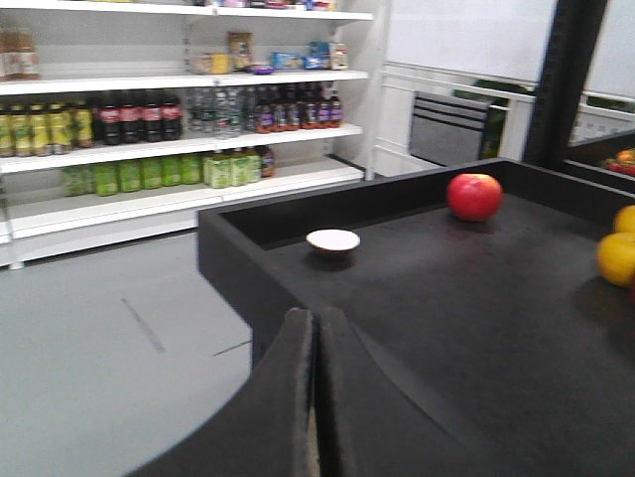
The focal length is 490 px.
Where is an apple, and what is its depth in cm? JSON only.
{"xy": [474, 194], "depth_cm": 88.7}
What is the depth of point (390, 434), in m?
0.068
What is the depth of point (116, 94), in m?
2.399
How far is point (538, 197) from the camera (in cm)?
104.6
